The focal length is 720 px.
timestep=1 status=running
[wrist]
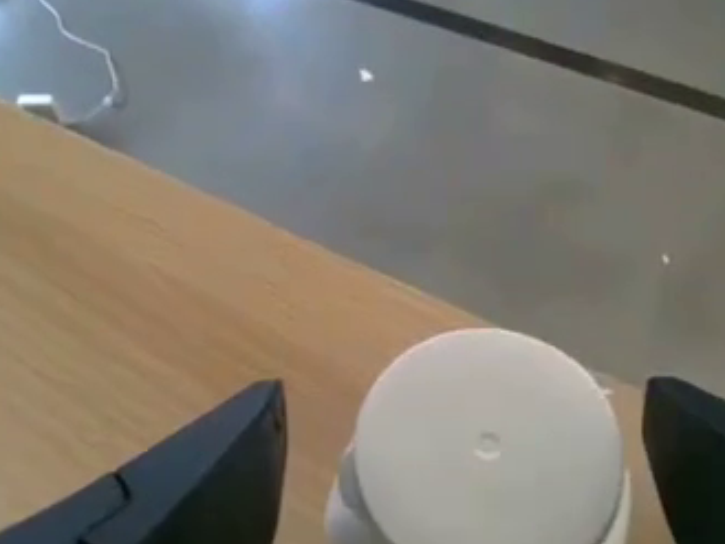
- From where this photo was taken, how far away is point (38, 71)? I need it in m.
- 1.81 meters
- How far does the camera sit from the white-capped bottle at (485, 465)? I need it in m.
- 0.10 meters
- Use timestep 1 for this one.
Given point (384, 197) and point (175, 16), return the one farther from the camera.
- Point (175, 16)
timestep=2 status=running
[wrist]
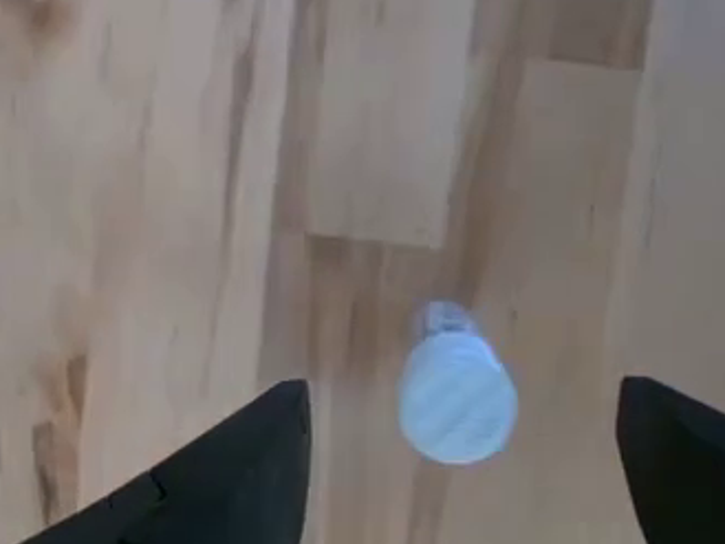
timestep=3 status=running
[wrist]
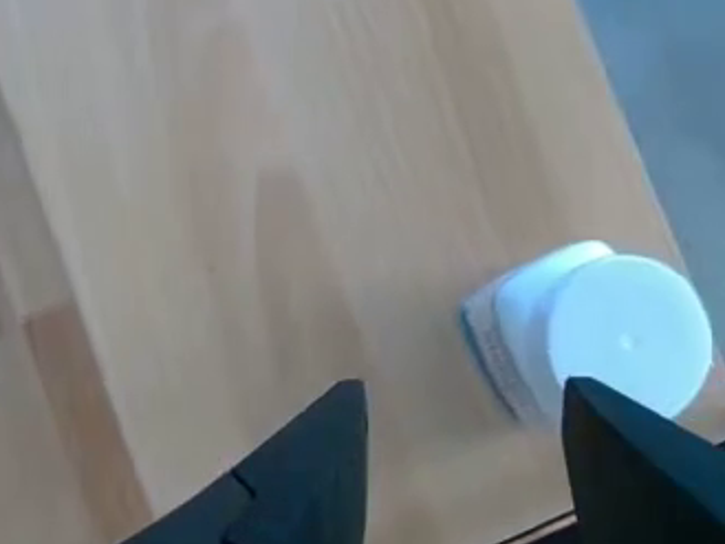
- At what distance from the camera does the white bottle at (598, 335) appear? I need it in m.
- 0.15 meters
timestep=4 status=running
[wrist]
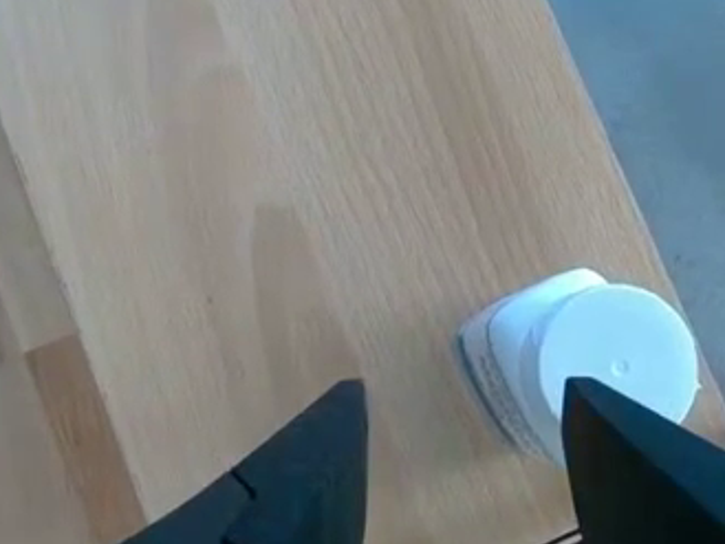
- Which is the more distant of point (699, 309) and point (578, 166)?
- Point (699, 309)
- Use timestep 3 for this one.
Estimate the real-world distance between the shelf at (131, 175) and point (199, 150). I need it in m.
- 0.02 meters
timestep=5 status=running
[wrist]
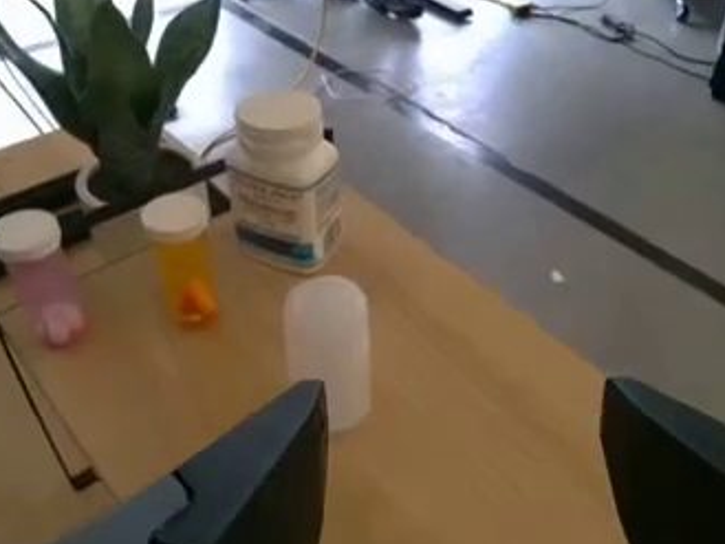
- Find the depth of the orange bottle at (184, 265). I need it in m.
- 0.32 meters
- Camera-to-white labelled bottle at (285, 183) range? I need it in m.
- 0.34 meters
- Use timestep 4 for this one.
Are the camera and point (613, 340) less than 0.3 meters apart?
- Yes
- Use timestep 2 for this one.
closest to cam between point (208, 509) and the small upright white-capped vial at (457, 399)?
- Point (208, 509)
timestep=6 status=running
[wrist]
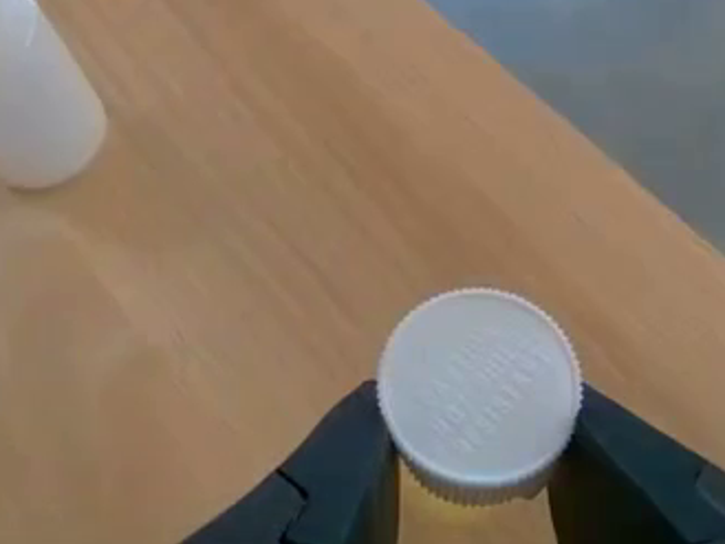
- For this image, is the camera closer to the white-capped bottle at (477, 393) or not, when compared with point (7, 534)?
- Yes
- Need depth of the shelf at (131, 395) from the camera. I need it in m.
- 0.16 meters
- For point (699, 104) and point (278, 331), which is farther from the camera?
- Point (699, 104)
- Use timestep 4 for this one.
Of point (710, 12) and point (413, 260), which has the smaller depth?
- Point (413, 260)
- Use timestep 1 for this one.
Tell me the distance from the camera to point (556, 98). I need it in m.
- 1.64 meters
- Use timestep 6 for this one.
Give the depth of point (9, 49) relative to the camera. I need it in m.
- 0.15 meters
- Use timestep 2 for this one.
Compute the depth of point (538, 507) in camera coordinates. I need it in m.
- 0.18 meters
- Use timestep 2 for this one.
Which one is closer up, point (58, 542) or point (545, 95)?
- Point (58, 542)
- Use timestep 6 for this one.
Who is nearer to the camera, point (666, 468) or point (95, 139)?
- Point (666, 468)
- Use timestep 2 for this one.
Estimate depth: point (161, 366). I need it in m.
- 0.19 meters
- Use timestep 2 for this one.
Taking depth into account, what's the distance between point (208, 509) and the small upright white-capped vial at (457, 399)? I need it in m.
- 0.04 meters
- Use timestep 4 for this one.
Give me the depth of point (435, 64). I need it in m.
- 0.26 meters
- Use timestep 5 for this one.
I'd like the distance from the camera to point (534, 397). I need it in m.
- 0.31 meters
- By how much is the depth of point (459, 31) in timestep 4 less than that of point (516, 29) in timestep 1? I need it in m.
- 1.53 meters
